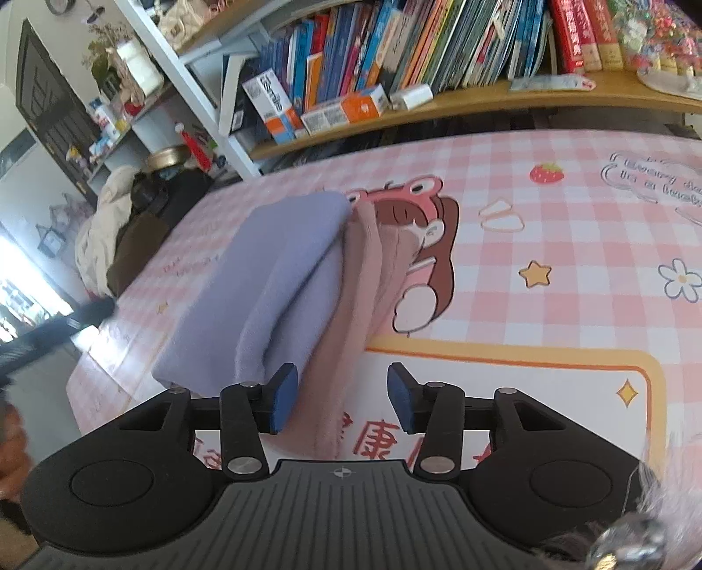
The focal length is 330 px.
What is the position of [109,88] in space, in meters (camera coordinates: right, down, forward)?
(-0.931, -0.822, 0.874)

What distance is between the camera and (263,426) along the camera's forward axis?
0.086 m

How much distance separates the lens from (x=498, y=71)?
363mm

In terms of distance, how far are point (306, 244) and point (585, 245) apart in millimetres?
228

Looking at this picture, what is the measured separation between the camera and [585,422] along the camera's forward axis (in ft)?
0.443

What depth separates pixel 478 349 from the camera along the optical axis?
20.0 cm

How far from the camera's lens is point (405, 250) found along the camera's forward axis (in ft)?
0.921

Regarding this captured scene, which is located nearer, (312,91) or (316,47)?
(316,47)

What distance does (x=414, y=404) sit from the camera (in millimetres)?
89

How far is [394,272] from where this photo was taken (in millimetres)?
272

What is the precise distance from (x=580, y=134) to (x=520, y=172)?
0.402 feet

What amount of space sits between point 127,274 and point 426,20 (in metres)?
0.762

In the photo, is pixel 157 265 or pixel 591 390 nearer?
pixel 591 390

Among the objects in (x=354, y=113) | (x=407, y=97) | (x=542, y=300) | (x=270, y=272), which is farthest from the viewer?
(x=354, y=113)

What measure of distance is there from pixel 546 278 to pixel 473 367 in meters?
0.088

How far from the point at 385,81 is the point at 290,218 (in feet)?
1.141

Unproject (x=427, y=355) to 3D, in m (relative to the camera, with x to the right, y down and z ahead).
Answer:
(0.059, 0.043, 0.217)

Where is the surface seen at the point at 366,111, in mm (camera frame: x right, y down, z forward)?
(40, -288, 463)

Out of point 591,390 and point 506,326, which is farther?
point 506,326

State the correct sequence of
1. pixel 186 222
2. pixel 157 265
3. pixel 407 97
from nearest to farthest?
pixel 407 97 < pixel 157 265 < pixel 186 222

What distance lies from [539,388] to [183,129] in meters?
0.822

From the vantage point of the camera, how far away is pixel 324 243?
0.269 metres

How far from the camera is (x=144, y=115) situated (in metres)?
0.772
